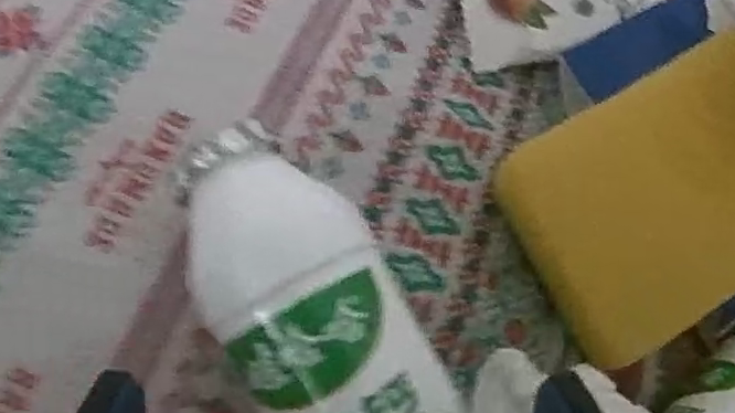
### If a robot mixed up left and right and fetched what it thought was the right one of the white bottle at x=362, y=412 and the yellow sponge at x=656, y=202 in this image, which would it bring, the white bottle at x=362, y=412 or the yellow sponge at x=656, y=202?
the white bottle

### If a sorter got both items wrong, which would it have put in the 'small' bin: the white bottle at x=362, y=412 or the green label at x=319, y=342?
the white bottle

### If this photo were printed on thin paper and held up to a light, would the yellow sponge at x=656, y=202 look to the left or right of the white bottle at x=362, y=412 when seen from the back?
left

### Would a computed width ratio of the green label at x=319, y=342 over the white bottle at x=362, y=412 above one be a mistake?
yes

